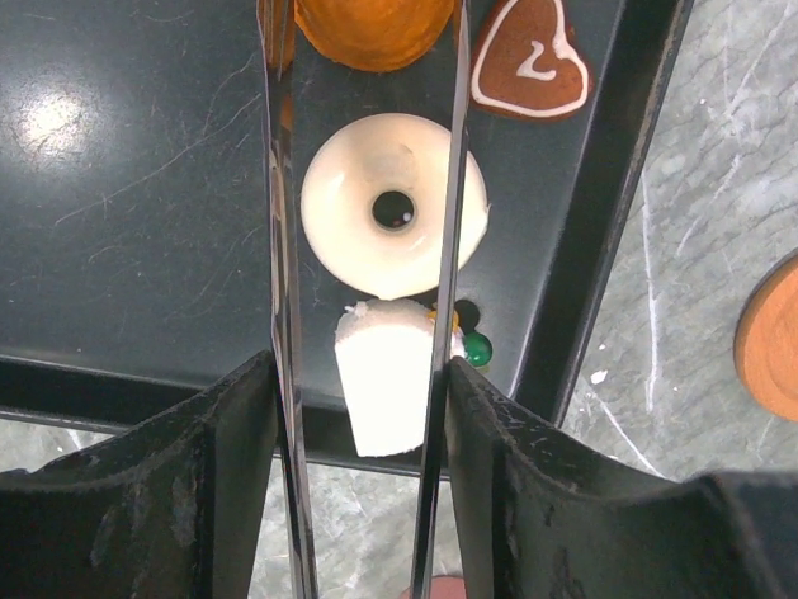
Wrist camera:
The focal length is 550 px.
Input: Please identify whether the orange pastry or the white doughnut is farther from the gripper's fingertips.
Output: orange pastry
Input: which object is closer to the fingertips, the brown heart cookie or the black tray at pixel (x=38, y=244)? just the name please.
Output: brown heart cookie
